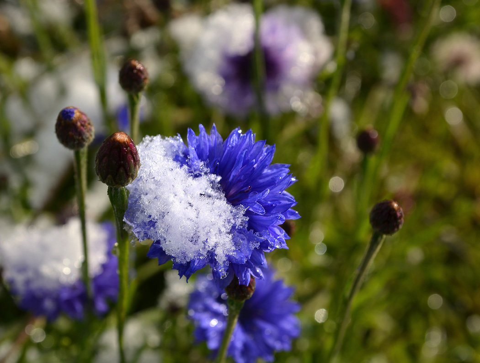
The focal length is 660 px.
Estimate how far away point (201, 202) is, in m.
0.140
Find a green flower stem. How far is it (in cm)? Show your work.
Position in the image: (80, 202)
Endpoints: (79, 150), (89, 304)
Size in pixels = √((89 − 79)² + (304 − 150)²) = 154 px
True size ≈ 3.8 cm
Depth = focal length × true size ÷ size in pixels = 660 × 3.8 ÷ 154 = 16.3 cm
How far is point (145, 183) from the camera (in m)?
0.145
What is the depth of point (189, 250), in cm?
13.6
